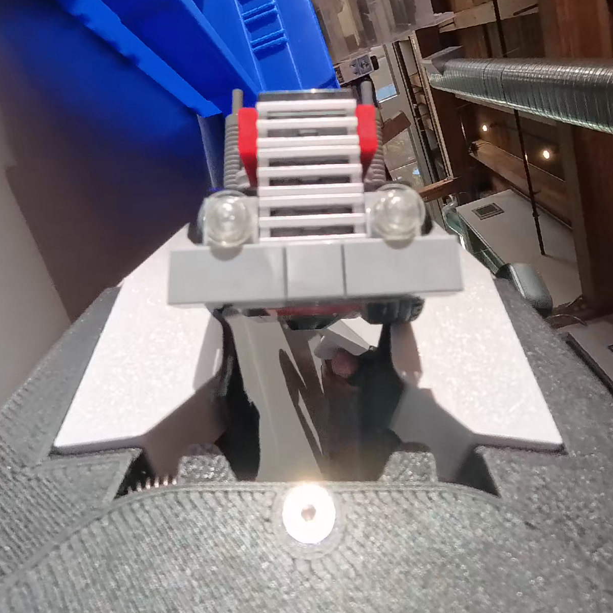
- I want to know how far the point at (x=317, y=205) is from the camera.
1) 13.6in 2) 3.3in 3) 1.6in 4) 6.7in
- 2
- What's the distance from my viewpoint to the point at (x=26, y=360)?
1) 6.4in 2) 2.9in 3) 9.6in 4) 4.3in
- 4
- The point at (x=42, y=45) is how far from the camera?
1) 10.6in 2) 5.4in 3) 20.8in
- 2
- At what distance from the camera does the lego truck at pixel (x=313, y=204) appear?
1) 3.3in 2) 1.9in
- 1
